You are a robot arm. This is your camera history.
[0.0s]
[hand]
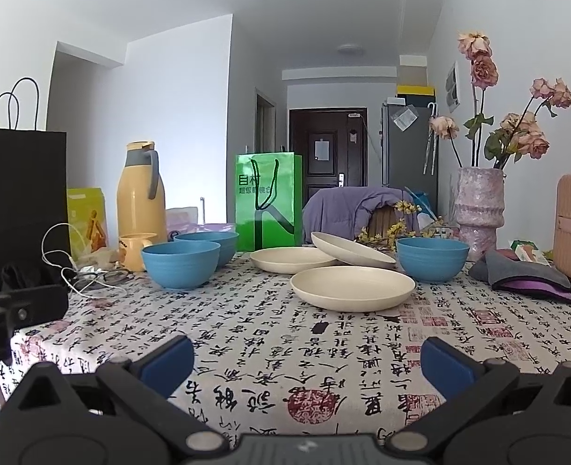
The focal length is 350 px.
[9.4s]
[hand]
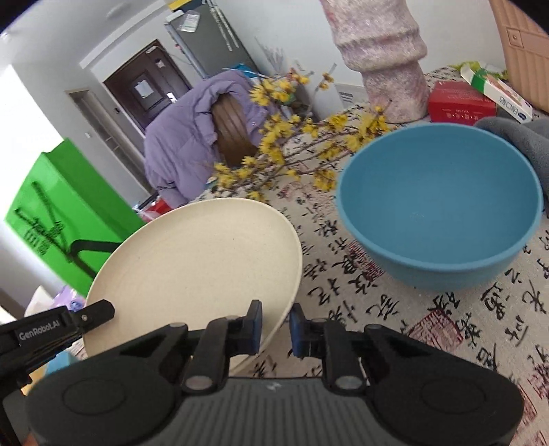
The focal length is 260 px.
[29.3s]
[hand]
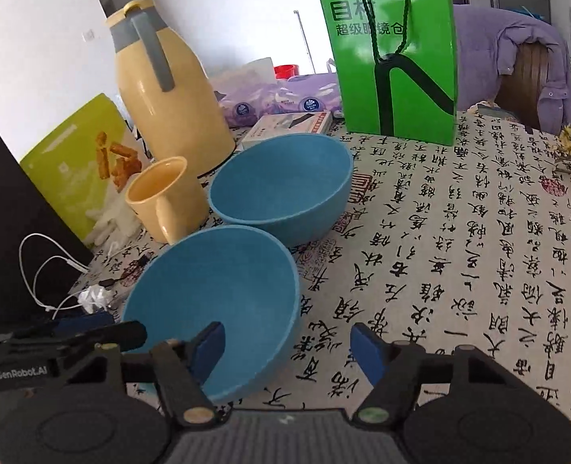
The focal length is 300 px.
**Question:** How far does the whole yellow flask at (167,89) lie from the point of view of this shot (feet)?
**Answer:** 1.2 ft

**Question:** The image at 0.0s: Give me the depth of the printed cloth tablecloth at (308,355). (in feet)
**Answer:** 1.1 ft

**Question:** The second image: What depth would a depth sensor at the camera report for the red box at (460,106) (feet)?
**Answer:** 0.8 ft

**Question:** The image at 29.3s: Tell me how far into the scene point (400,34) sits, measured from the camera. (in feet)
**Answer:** 1.0 ft

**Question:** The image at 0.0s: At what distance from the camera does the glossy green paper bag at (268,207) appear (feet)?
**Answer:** 3.0 ft

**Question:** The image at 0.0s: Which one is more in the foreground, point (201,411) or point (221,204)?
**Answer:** point (201,411)

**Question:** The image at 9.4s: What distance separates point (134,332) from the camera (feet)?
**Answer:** 0.5 ft

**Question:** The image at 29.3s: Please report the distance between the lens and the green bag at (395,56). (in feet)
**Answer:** 1.1 ft

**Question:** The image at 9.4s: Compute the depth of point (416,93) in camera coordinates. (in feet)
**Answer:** 0.9 ft

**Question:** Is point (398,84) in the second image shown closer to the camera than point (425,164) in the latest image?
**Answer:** yes

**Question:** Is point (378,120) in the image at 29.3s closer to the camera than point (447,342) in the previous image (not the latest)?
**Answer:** no

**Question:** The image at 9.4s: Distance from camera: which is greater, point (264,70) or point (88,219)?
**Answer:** point (264,70)

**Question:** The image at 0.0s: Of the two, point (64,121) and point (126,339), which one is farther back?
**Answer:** point (64,121)

